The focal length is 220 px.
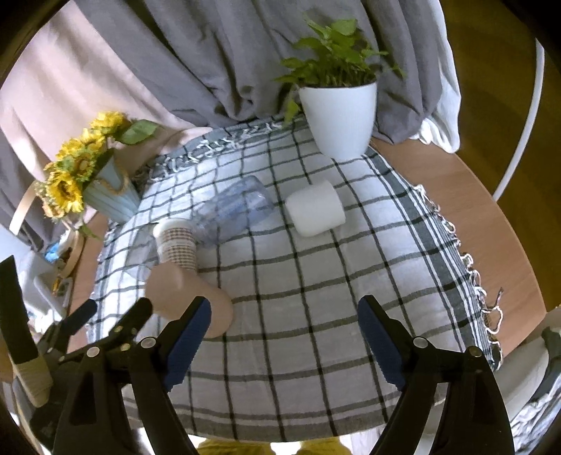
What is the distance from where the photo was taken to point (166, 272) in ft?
0.660

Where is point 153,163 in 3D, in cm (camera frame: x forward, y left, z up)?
(50.3, 35.7, 21.6)

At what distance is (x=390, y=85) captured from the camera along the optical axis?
0.970 ft

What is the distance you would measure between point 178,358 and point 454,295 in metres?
0.283

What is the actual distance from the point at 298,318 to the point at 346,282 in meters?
0.073

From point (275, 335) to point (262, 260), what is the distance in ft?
0.350

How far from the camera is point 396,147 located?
36.2cm

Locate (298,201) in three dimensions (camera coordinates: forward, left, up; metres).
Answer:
(0.272, -0.022, 0.050)

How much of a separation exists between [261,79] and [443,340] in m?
0.532

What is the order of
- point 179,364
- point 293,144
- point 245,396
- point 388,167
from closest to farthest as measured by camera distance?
point 179,364
point 245,396
point 388,167
point 293,144

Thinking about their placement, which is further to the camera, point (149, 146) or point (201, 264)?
point (149, 146)

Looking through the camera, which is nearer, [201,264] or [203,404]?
[203,404]

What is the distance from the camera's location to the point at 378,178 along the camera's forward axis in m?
0.323

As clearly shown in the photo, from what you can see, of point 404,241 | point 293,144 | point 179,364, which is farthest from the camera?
point 293,144

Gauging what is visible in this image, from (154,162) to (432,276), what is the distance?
667 mm

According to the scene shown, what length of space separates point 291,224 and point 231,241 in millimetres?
98

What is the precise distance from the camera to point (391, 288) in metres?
0.230

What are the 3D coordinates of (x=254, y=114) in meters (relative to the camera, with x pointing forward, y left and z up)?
(0.459, 0.066, 0.304)

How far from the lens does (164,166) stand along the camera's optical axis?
50.5 centimetres

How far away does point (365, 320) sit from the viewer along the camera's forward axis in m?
0.094

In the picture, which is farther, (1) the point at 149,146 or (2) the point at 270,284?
(1) the point at 149,146

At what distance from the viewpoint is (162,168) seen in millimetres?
506

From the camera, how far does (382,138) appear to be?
37.8cm
